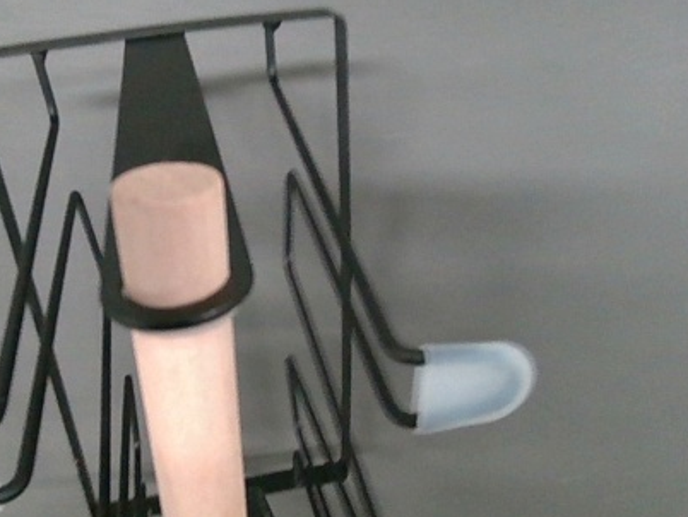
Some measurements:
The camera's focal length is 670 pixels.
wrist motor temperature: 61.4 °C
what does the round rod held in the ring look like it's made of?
wood, by the look of it
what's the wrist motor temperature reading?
61.4 °C
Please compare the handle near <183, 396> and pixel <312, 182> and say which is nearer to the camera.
The handle near <183, 396>
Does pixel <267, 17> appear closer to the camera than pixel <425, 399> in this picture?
No
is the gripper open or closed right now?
can't tell, there's no gripper to be seen in this photo.
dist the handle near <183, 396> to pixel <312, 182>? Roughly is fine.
0.23 m
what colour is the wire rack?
the wire rack is black.
